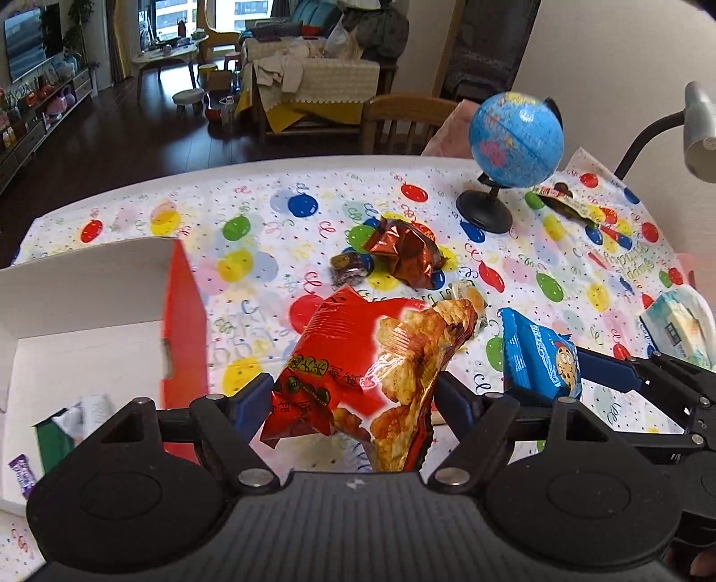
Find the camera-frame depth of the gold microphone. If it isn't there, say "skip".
skip
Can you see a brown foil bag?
yes
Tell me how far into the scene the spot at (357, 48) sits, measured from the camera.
60.8 in
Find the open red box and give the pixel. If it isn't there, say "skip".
(184, 314)
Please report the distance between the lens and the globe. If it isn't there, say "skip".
13.6 in
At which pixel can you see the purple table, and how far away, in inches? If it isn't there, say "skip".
skip
